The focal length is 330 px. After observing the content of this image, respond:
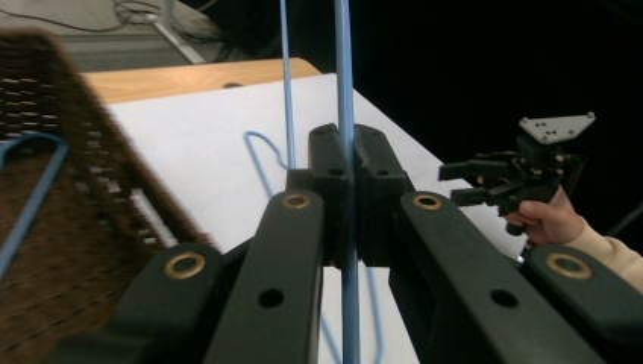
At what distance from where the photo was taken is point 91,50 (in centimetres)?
147.6

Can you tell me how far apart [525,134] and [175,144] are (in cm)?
43.7

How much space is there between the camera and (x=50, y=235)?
0.272 m

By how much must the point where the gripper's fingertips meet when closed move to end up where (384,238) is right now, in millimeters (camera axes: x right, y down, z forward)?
(12, 20, -19)

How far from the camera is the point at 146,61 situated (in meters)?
1.578

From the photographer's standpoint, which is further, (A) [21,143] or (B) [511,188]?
(B) [511,188]

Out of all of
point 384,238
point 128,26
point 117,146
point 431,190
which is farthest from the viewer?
point 128,26

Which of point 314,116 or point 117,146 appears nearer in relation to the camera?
point 117,146

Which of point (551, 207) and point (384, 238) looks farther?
point (551, 207)

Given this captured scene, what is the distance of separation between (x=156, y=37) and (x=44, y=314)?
1886mm

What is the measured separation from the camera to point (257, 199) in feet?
1.296

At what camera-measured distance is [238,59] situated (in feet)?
6.329

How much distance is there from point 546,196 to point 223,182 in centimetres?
39.0

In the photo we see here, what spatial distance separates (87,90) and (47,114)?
10.7cm

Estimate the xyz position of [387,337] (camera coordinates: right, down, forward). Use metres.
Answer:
(0.067, 0.158, 0.334)

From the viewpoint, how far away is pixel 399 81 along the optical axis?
4.138 feet

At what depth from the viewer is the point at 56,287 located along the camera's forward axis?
0.250 meters

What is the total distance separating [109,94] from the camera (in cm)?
44.3

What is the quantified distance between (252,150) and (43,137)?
0.221 m

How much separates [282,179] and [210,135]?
0.374 ft

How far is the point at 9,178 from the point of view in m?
0.291

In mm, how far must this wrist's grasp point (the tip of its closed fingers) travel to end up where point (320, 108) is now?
511

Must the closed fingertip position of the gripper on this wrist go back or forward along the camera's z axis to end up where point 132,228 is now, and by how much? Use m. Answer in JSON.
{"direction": "forward", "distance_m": 0.148}

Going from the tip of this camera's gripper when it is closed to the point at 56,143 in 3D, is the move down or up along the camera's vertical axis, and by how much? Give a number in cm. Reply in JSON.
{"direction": "up", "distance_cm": 3.4}

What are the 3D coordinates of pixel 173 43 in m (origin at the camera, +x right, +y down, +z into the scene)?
(-0.797, -0.749, 1.763)

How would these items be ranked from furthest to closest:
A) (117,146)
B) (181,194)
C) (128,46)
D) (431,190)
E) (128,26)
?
(128,26), (128,46), (431,190), (181,194), (117,146)

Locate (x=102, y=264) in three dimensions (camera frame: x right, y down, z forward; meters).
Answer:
(-0.183, 0.069, 0.272)
